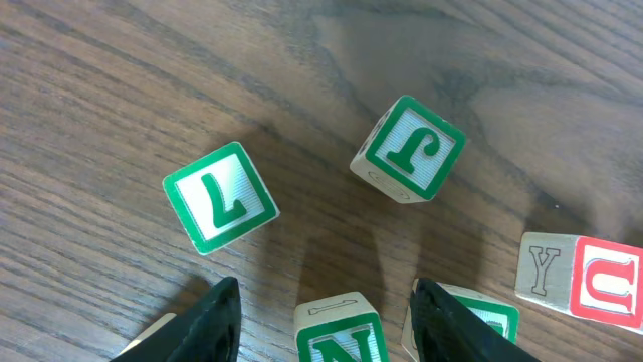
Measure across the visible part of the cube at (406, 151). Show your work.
Real size ≈ 3.2 cm
Opposite edges: (374, 129), (445, 177)
Apparent size = √((445 - 374)² + (177 - 129)²) = 86 px
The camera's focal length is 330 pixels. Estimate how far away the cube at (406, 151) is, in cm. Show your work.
Distance = focal length × real size / apparent size = 330 × 3.2 / 86 = 12.3 cm
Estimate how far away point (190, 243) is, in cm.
13.7
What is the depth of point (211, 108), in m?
0.144
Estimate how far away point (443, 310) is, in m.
0.072
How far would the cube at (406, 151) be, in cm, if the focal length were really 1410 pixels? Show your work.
Distance = focal length × real size / apparent size = 1410 × 3.2 / 86 = 52.5 cm
